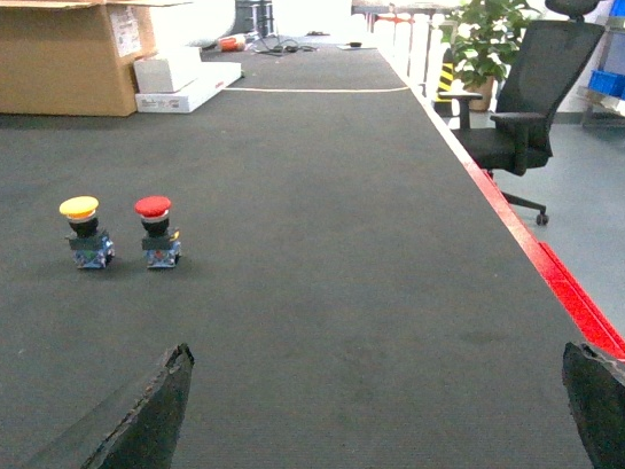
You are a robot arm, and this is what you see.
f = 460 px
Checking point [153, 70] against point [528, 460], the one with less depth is point [528, 460].
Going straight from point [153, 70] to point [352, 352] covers 100 cm.
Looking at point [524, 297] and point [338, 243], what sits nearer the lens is point [524, 297].
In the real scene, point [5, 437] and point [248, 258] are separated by 29 cm, point to point.
